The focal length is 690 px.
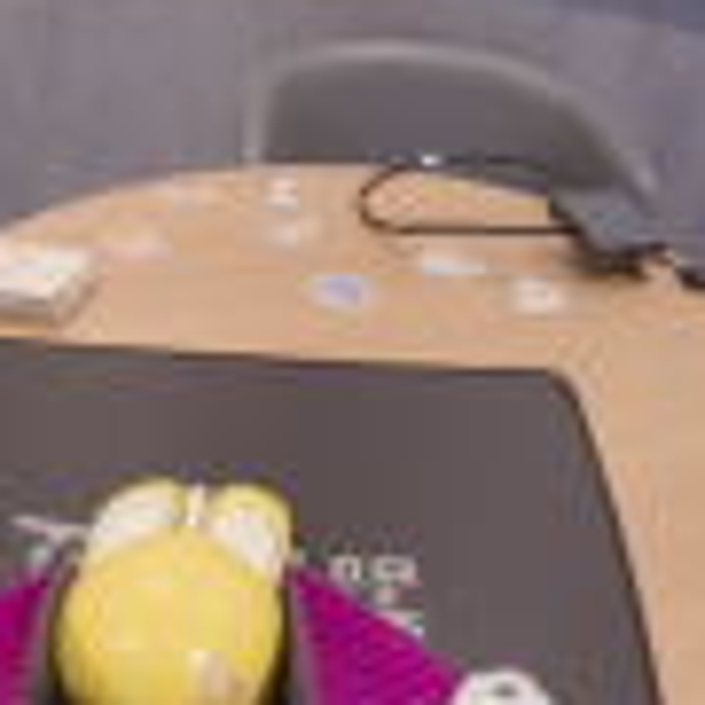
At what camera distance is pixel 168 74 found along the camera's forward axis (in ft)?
4.293

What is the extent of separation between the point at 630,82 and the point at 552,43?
19.8 cm

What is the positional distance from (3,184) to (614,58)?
142.6 centimetres

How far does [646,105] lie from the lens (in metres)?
1.319

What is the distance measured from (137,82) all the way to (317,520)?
1.325 meters

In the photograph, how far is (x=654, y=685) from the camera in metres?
0.186

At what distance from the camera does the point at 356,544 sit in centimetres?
22.6

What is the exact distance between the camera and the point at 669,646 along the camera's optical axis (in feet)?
0.665

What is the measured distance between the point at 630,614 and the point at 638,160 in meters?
0.878

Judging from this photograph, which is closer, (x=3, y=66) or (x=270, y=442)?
(x=270, y=442)

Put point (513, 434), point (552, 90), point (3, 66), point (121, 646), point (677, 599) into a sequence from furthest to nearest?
point (3, 66), point (552, 90), point (513, 434), point (677, 599), point (121, 646)

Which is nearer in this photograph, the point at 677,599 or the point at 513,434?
the point at 677,599

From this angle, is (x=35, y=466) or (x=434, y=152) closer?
(x=35, y=466)

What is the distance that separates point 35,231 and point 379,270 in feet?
0.733

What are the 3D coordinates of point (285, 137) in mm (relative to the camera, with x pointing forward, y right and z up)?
(928, -84, 301)

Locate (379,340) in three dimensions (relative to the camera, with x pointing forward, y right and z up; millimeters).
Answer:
(335, 14, 6)

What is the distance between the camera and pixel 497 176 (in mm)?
1132

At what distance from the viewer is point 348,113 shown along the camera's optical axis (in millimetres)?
1053

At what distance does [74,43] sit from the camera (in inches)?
49.50

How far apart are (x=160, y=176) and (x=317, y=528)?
4.463 feet

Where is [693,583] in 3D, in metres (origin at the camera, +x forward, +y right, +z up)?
(0.226, 0.136, -0.085)

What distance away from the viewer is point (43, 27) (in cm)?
123.2

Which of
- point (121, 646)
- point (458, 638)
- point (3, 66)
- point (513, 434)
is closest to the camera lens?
point (121, 646)
